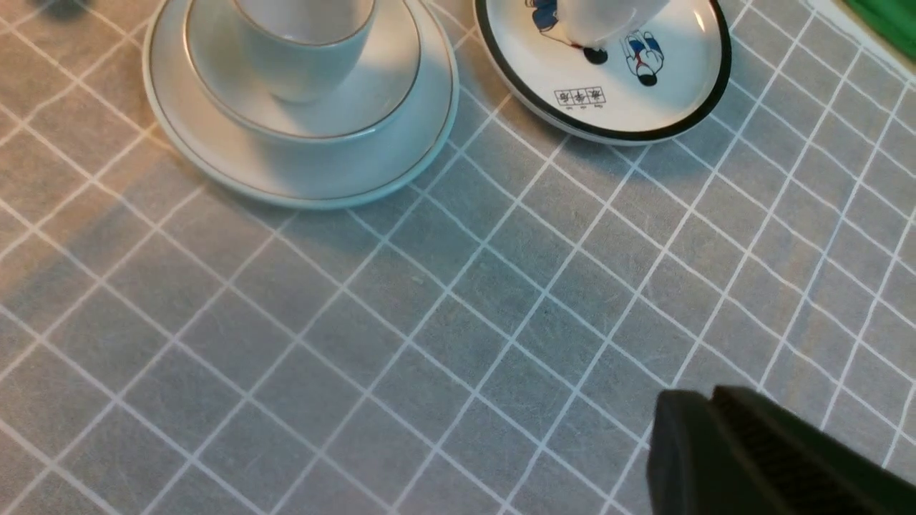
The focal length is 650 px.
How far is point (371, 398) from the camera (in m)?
0.358
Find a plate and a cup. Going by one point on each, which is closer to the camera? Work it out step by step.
Plate: at (625, 94), depth ≈ 45.7 cm
Cup: at (300, 34), depth ≈ 31.8 cm
Comparison: 31.8 < 45.7
Answer: cup
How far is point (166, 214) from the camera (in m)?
0.360
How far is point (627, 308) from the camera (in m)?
0.412
